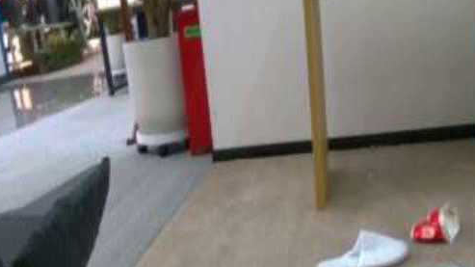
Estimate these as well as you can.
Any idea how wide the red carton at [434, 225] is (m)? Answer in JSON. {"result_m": 0.11}
